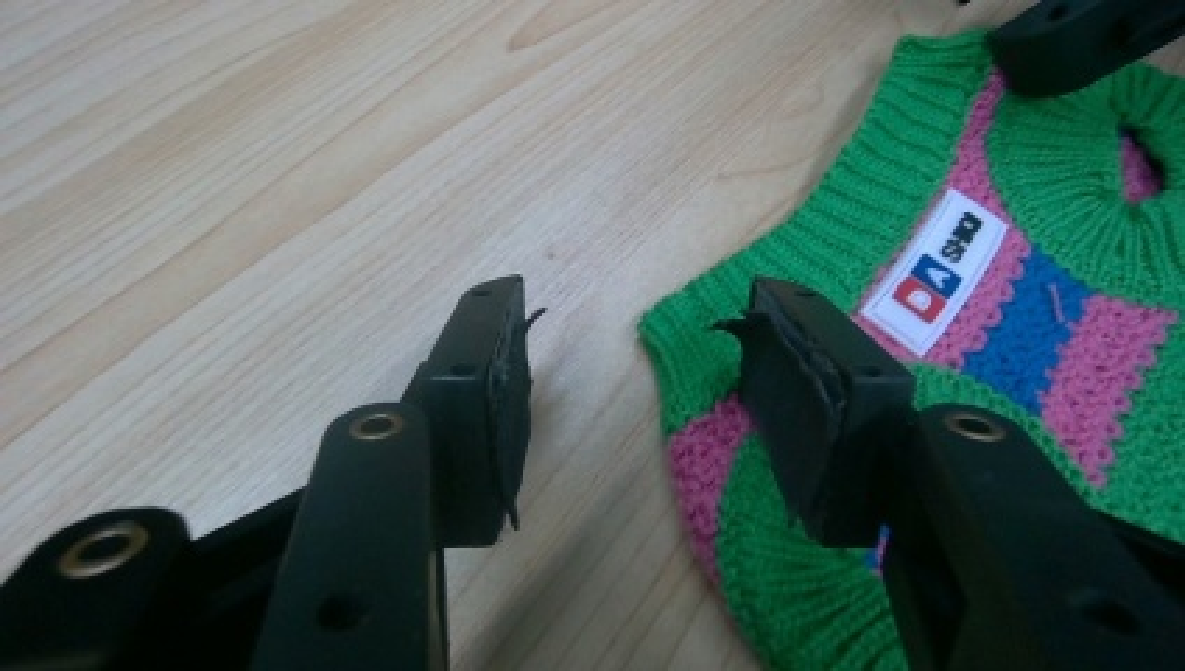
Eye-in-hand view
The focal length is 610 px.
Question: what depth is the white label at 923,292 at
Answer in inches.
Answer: 4.8 in.

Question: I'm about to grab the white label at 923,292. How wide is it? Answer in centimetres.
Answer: Maybe 1.5 cm.

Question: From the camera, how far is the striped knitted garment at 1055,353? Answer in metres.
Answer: The camera is 0.118 m from the striped knitted garment at 1055,353.

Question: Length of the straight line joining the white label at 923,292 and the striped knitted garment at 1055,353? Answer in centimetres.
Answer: I get 2.7 cm.

